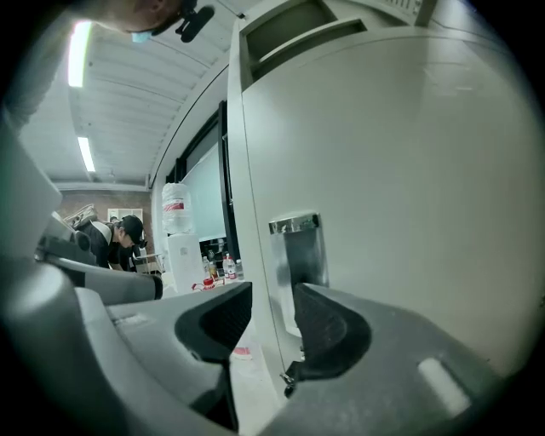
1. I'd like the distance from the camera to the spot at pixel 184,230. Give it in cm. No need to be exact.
Roughly 102 centimeters from the viewpoint.
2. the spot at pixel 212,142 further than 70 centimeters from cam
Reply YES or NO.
YES.
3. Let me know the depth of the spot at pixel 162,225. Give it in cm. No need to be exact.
Somewhere near 269 centimeters.
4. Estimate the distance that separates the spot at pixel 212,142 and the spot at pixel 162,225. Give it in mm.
Roughly 2527 millimeters.
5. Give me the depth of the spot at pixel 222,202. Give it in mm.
I'd estimate 1263 millimeters.
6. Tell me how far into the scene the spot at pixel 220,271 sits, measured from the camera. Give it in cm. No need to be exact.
That's 120 centimeters.
